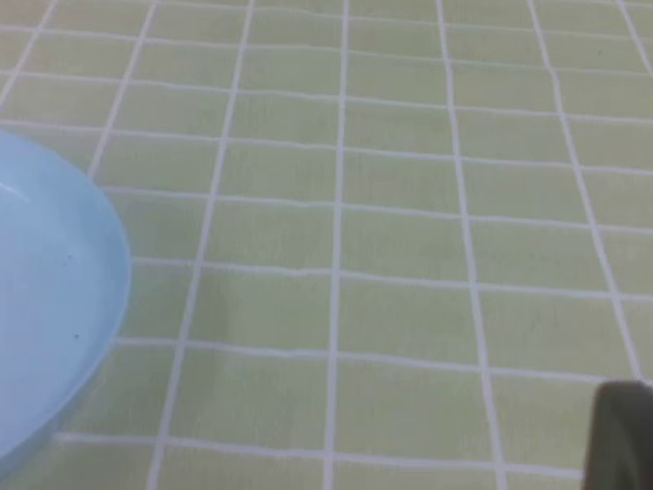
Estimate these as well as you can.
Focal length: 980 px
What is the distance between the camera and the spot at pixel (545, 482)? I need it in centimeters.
Looks like 29.2 cm.

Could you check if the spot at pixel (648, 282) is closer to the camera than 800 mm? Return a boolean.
true

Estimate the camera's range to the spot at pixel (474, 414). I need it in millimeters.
Approximately 310 mm.

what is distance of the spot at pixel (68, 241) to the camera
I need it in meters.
Roughly 0.353 m from the viewpoint.

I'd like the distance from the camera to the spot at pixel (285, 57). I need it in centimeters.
Around 47.1 cm.

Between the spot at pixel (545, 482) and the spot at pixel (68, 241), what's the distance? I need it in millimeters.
Roughly 184 mm.

